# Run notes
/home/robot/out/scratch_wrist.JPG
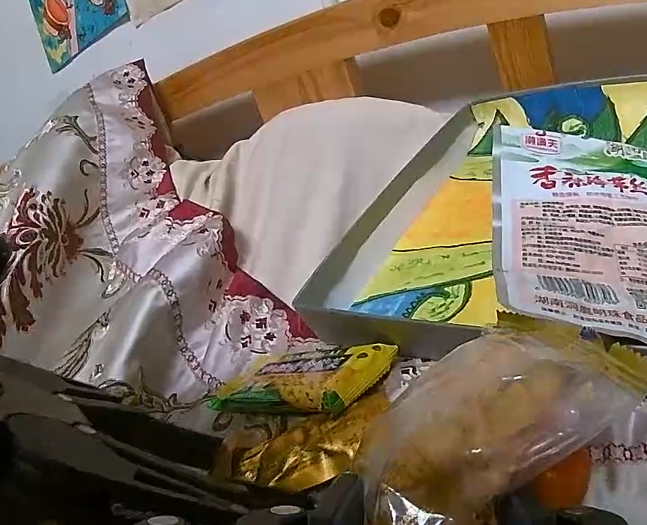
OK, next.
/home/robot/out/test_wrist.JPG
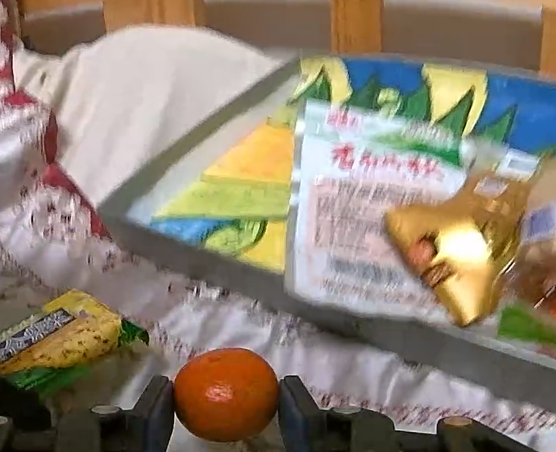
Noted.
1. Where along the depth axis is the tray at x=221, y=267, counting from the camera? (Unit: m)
0.258 meters
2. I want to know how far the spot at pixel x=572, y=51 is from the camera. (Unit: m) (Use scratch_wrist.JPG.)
0.402 meters
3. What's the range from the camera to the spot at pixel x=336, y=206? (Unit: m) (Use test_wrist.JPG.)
0.234 meters
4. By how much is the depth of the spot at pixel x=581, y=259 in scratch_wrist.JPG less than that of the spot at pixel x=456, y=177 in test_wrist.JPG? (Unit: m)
0.040 meters
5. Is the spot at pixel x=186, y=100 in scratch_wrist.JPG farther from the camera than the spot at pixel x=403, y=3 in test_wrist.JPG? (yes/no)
yes
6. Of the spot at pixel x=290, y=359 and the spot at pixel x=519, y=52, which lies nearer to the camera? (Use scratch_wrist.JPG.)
the spot at pixel x=290, y=359
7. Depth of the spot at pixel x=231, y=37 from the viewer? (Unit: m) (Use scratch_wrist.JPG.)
0.629 meters
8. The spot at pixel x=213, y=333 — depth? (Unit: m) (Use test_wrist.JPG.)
0.242 meters
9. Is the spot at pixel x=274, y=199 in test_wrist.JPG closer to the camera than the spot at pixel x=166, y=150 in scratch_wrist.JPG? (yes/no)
yes
